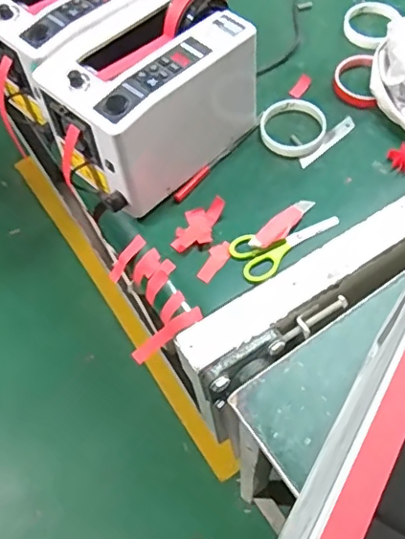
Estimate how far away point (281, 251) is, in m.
0.626
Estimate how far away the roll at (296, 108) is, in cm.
72.4
